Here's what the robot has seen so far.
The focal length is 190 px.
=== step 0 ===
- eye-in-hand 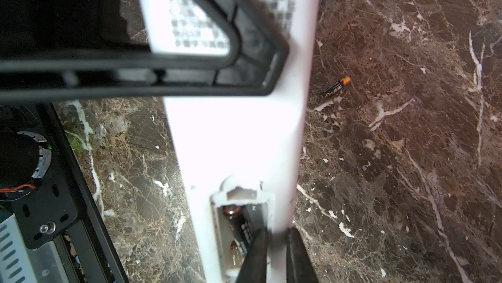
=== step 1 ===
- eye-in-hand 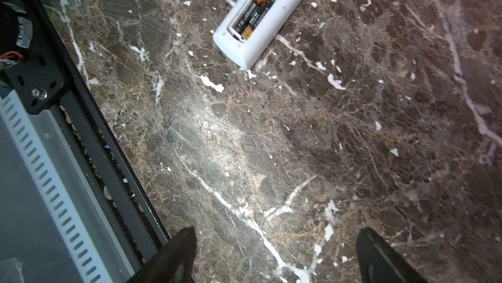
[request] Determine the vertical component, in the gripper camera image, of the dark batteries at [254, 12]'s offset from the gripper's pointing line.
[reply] up by 9.7 cm
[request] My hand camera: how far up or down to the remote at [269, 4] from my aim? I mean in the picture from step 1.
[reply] up by 10.3 cm
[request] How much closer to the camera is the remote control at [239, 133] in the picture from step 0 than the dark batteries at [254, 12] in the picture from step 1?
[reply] 12.9 cm
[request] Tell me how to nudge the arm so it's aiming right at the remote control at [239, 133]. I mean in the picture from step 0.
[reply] left by 1.1 cm, up by 5.6 cm
